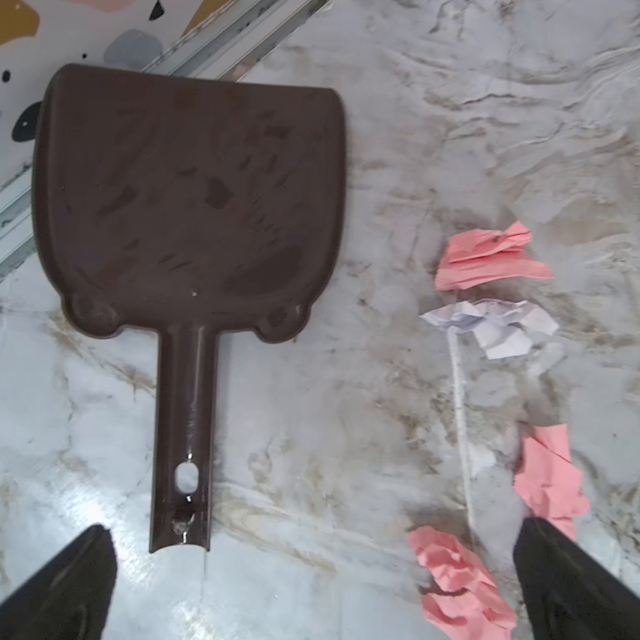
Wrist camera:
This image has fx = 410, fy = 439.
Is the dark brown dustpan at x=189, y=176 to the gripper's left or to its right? left
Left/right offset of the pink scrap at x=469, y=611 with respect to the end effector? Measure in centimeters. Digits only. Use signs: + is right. 8.7
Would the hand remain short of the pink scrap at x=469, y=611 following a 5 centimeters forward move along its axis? yep
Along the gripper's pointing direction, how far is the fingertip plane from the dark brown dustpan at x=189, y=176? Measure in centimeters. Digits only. 18.8
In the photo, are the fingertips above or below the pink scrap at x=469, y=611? above
